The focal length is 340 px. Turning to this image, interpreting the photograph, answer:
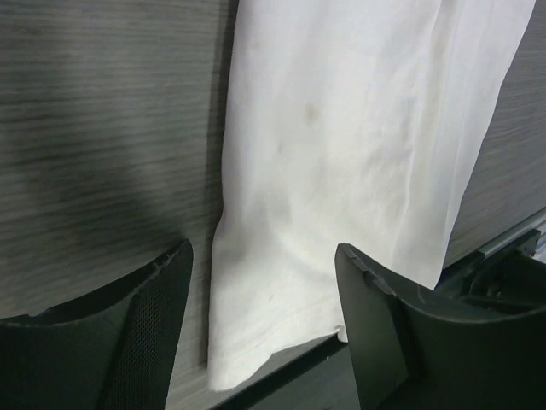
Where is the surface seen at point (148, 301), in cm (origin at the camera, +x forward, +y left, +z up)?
(9.3, 3.5, -2.7)

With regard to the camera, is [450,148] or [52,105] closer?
[52,105]

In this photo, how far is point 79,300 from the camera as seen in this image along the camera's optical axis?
8.3 cm

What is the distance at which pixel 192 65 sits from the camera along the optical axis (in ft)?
0.41

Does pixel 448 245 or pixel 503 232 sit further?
pixel 503 232

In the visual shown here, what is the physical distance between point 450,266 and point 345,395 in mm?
174

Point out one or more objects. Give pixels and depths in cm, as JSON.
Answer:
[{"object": "cream-white t-shirt", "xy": [358, 128], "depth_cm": 19.2}, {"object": "tabletop", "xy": [102, 111], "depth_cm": 11.4}]

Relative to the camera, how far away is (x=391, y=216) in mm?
241

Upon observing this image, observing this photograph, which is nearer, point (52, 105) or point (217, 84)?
point (52, 105)

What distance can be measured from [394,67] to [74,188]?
175 millimetres

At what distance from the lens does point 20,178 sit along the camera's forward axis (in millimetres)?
106

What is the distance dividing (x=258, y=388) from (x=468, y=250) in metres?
0.27

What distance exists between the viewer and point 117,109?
0.12 meters

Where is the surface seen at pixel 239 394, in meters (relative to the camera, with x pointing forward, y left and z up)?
(0.215, 0.022, -0.121)

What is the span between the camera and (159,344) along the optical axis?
10.4 centimetres

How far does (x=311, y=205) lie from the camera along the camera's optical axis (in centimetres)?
19.1

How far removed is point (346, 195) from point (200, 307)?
106 millimetres

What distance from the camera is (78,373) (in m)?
0.06
